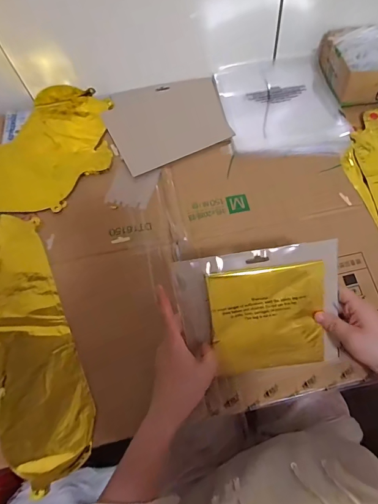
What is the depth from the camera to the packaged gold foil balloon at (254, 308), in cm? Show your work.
Edges: (178, 307), (337, 307)
Actual size across the view ≈ 19.6 cm
Size in the image = 337 − 178 = 159 px
Focal length ≈ 350 px
Distance = focal length × actual size / size in the image = 350 × 19.6 / 159 = 43.1 cm
